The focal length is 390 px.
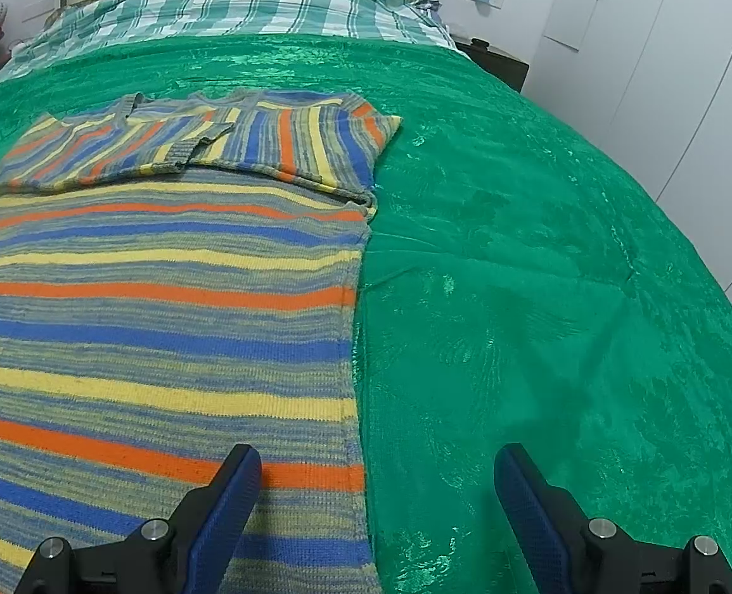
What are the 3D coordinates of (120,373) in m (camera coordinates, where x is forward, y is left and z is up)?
(0.141, 0.105, -0.029)

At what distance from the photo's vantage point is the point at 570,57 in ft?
4.39

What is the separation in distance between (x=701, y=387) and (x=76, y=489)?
1.165 ft

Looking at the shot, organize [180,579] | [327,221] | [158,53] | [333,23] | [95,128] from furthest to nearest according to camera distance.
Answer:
[333,23] → [158,53] → [95,128] → [327,221] → [180,579]

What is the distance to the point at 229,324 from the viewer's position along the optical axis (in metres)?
0.17

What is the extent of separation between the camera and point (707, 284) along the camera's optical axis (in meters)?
0.27

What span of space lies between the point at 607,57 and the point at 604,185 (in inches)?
52.33

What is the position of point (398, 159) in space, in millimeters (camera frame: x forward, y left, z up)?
(325, -27, 120)

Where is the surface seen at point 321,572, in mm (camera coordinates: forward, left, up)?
(104, 15, -89)

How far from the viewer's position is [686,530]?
0.13 meters

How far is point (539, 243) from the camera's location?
0.27 meters

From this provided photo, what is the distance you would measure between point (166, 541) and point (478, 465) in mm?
125

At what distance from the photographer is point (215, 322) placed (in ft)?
0.55

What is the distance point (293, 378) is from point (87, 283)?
0.13m

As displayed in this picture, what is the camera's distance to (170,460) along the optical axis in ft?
0.40

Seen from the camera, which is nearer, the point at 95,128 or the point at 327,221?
the point at 327,221

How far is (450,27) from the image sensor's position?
5.099 feet

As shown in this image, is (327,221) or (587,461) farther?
(327,221)

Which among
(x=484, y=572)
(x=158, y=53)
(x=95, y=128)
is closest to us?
(x=484, y=572)

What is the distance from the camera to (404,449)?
0.481ft

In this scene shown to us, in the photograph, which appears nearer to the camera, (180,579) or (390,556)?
(180,579)

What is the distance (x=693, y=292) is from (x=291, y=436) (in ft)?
1.15

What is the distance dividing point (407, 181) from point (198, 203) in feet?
0.52
